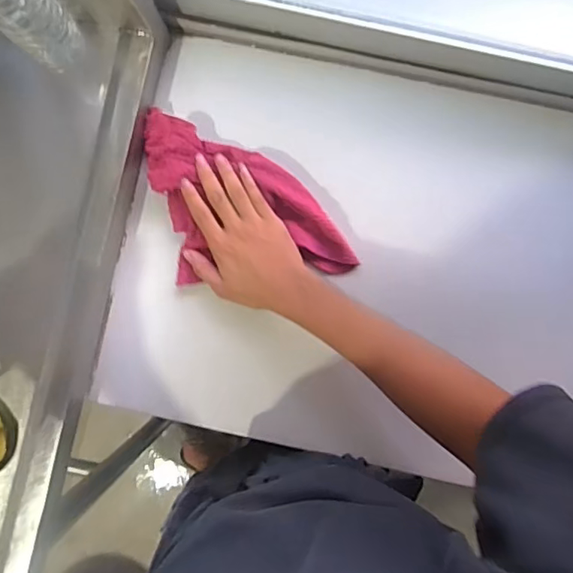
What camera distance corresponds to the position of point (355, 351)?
507mm

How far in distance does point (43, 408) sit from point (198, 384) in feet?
0.509

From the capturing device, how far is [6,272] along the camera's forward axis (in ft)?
1.877

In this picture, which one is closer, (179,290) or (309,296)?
(309,296)

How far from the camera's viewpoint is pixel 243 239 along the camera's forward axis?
1.832 feet

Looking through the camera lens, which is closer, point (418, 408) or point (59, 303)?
point (418, 408)

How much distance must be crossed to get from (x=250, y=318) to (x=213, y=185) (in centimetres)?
15.0

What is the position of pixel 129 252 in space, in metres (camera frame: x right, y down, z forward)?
(-0.174, -0.041, 0.602)

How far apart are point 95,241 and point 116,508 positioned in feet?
3.823

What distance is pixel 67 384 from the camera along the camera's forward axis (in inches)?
22.29

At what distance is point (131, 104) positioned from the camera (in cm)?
56.0

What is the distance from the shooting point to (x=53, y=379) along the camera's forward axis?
0.565 m

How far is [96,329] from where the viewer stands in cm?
59.3

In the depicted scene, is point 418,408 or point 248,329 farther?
point 248,329

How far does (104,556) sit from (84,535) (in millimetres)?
75

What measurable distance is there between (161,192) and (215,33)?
19.9cm

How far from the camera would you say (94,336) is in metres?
0.590

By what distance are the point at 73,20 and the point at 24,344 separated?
34.5 centimetres

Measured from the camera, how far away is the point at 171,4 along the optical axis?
0.576 m

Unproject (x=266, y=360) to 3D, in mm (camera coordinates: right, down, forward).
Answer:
(-21, 77, 591)

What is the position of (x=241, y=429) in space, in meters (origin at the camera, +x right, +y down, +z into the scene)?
(-0.047, 0.149, 0.590)
